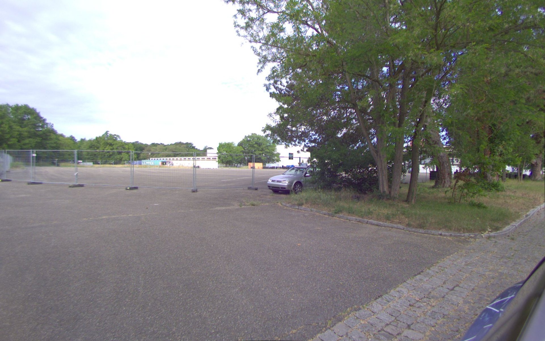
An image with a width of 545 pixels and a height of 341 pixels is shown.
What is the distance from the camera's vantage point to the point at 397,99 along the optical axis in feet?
32.9

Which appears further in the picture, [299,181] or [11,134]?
[11,134]

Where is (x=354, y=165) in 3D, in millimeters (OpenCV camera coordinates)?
(3416, -61, 11166)

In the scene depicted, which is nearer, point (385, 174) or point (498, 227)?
point (498, 227)

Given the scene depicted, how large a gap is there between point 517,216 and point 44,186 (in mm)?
21191

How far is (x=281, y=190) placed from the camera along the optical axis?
14262 mm

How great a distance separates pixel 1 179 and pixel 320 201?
23.2m

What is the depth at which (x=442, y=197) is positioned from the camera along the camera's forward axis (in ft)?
42.2

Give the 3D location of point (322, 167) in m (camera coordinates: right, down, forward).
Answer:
(2.32, 0.01, 12.17)

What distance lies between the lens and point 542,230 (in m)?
7.46

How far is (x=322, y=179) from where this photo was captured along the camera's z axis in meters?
12.6

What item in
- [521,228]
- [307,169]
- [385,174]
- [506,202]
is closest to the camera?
[521,228]

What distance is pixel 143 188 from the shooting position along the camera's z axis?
15.5 meters

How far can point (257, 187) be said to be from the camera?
17.5 m

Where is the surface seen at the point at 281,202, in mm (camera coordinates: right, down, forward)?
(511, 1362, 11345)

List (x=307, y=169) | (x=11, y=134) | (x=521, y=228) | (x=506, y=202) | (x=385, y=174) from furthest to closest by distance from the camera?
(x=11, y=134) → (x=307, y=169) → (x=506, y=202) → (x=385, y=174) → (x=521, y=228)

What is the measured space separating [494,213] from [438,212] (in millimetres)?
1733

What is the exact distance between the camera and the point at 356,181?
12.2 meters

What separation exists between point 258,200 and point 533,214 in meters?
9.67

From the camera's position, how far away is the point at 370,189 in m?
11.7

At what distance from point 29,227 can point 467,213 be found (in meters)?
11.1

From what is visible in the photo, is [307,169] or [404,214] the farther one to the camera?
[307,169]

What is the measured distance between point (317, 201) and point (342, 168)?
7.56 ft
